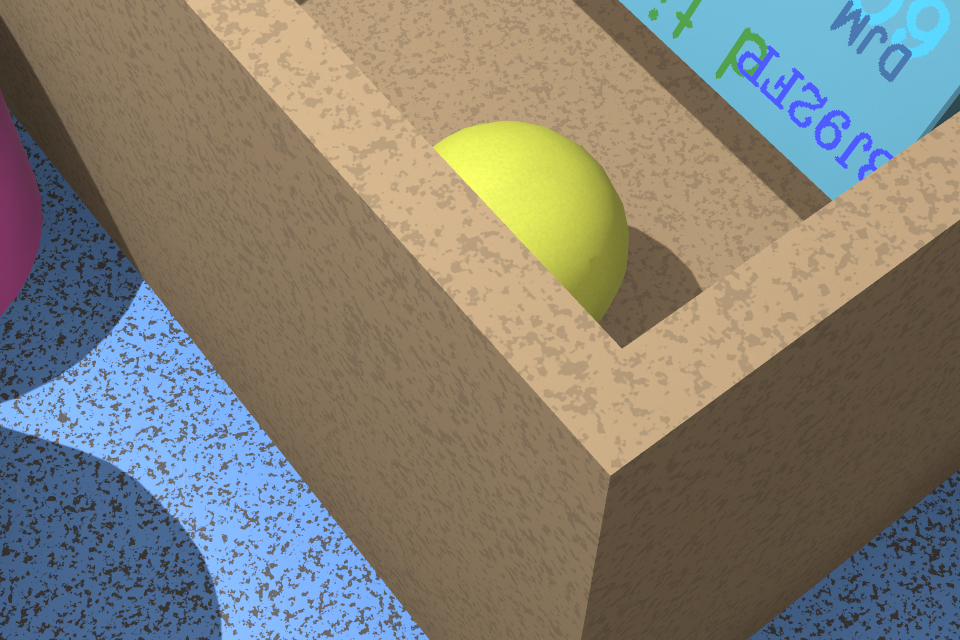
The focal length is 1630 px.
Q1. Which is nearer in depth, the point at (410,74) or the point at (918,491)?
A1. the point at (918,491)

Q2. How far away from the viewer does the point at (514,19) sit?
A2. ~47 centimetres

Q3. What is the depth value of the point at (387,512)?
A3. ~34 centimetres

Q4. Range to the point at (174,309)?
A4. ~42 centimetres

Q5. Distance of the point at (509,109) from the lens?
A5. ~45 centimetres

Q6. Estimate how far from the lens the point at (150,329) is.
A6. ~42 centimetres

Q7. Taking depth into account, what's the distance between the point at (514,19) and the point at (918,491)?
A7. ~18 centimetres

